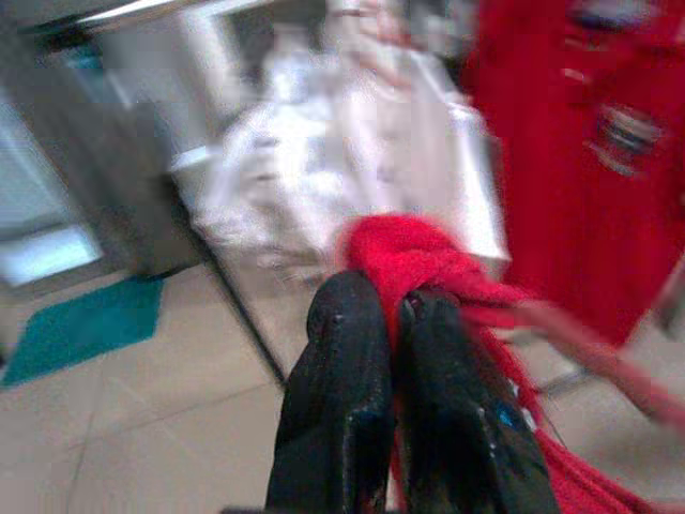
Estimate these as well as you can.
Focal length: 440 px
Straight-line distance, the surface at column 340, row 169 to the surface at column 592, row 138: 39.3 cm.
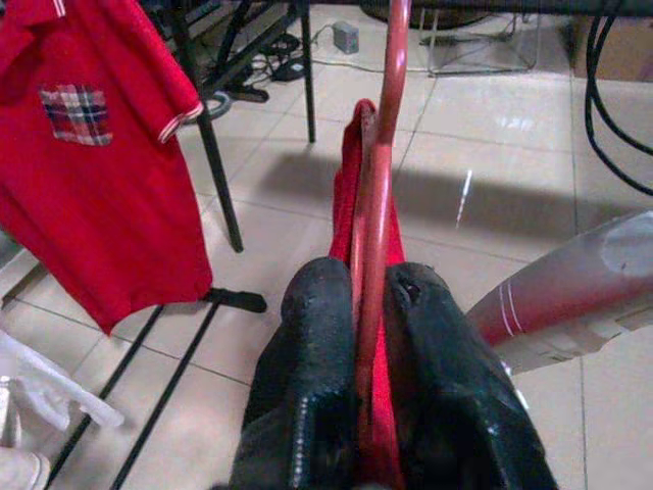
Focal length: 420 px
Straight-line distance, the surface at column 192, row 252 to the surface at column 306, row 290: 84.9 cm.
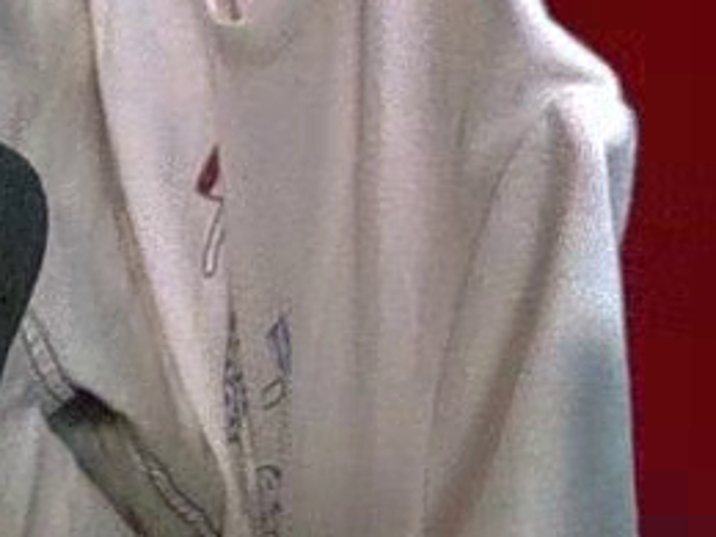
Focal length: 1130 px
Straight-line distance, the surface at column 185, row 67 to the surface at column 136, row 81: 2.1 cm.
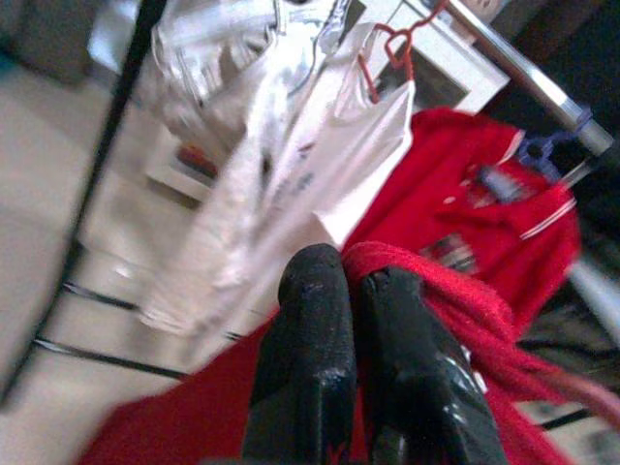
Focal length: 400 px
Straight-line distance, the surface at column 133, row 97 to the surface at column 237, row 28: 20.7 cm.
